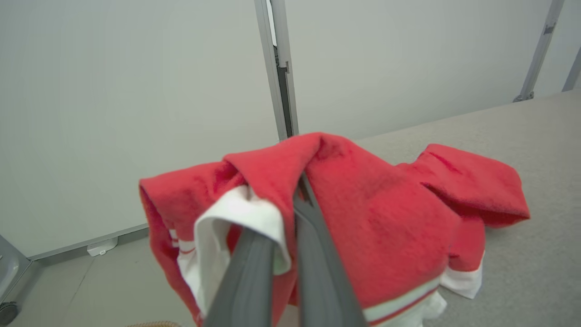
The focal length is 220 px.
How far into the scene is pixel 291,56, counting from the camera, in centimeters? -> About 63.5 cm
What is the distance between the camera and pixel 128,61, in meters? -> About 0.532 m
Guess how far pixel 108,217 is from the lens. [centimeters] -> About 71.4 cm
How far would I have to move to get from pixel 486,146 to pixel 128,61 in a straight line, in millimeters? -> About 793 mm
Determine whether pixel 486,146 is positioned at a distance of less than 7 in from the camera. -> Nope
